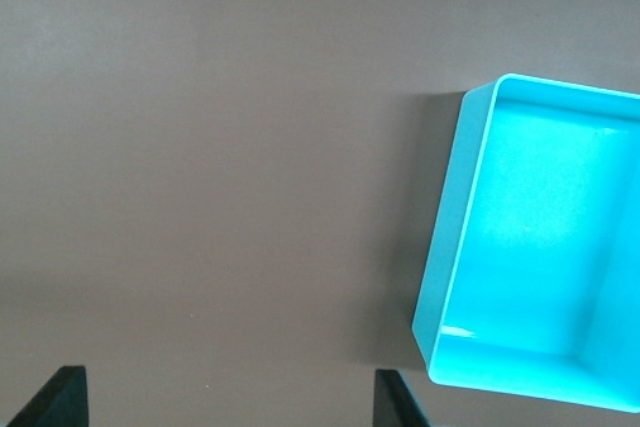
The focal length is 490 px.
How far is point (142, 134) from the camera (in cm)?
56.6
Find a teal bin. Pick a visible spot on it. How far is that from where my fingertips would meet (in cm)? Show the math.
Where the fingertips would meet: at (235, 380), depth ≈ 16.4 cm
Teal bin: at (544, 295), depth ≈ 59.4 cm
Forward = object depth - fingertip depth = 59.4 - 16.4 = 43.0 cm
Right of the fingertips ≈ 35.0 cm
Down from the fingertips ≈ 5.5 cm
Straight-line distance = √(forward² + right² + down²) = √(43.0² + 35.0² + 5.5²) = 55.7 cm
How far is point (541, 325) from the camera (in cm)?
60.1
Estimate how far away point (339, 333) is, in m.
0.607
